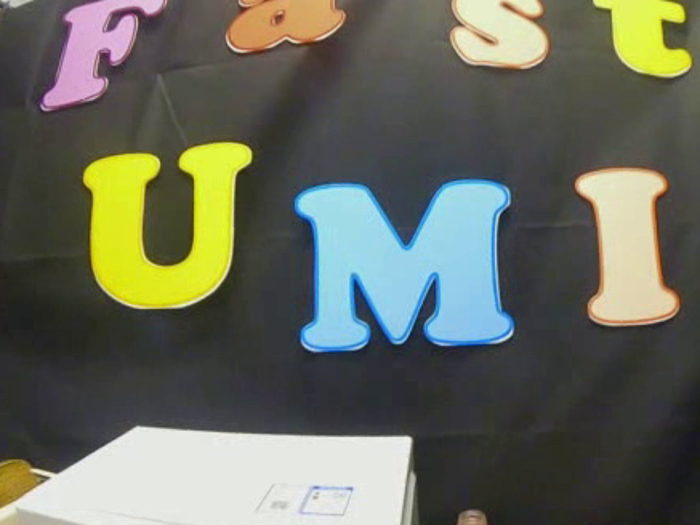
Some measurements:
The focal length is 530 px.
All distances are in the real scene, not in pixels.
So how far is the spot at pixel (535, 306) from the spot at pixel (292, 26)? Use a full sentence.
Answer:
The actual distance between the spot at pixel (535, 306) and the spot at pixel (292, 26) is close to 29.0 inches.
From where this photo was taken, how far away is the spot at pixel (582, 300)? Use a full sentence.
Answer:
Relative to the camera, the spot at pixel (582, 300) sits at a depth of 29.8 inches.
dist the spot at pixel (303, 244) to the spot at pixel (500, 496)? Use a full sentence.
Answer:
The direct distance between the spot at pixel (303, 244) and the spot at pixel (500, 496) works out to 22.8 inches.
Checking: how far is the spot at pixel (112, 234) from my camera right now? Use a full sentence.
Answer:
From where the picture was taken, the spot at pixel (112, 234) is about 34.5 inches away.
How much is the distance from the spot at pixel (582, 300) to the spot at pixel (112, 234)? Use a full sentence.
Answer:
The 3D distance between the spot at pixel (582, 300) and the spot at pixel (112, 234) comes to 32.6 inches.
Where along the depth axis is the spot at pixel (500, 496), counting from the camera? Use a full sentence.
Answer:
The spot at pixel (500, 496) has a depth from the camera of 29.0 inches.
